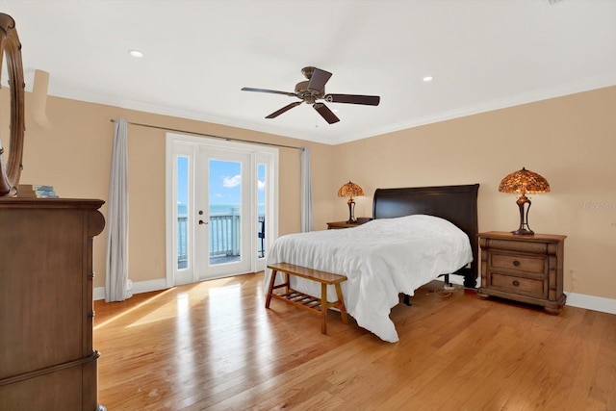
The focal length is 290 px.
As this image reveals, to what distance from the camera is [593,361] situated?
7.07ft

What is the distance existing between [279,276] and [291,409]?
2.29 m

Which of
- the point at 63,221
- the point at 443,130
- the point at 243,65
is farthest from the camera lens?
the point at 443,130

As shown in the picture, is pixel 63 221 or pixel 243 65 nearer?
pixel 63 221

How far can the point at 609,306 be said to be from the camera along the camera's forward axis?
10.3ft

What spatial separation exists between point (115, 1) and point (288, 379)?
9.22 feet

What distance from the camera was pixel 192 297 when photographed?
3691 mm

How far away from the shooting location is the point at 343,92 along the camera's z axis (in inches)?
139

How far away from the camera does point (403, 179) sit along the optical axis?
490 centimetres

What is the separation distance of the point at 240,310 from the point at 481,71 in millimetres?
3628

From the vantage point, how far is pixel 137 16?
2.12 meters

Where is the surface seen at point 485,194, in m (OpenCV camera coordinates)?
(2.45, -0.15, 4.00)

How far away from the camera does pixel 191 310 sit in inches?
128

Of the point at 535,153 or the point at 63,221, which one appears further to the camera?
the point at 535,153

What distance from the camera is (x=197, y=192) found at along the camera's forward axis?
14.6 feet

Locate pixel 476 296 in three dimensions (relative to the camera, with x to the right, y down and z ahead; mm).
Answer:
(2137, 1157, 3674)

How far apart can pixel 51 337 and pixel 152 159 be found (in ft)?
10.9

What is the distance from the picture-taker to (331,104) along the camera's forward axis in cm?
404

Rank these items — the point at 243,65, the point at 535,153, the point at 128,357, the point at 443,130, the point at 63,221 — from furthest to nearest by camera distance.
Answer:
the point at 443,130 → the point at 535,153 → the point at 243,65 → the point at 128,357 → the point at 63,221

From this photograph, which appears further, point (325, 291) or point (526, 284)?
point (526, 284)

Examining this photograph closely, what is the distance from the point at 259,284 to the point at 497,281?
3.11 meters

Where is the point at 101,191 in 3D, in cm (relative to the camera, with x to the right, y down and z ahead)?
(-258, -18, 363)

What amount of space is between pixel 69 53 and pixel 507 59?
4.05 m
